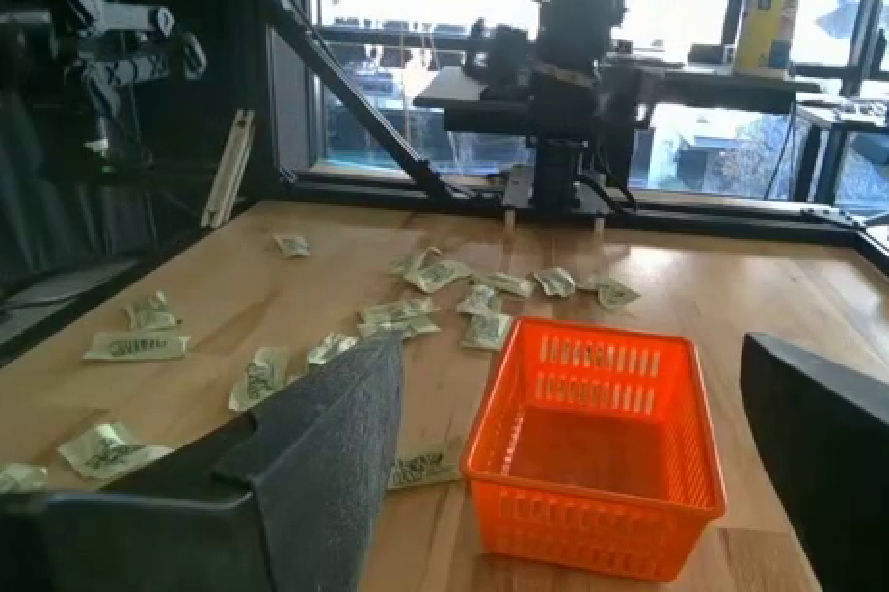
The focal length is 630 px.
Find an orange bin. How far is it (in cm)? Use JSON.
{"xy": [591, 456], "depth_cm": 37.0}
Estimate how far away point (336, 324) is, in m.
0.494
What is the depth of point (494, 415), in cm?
32.8
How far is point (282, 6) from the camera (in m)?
0.668
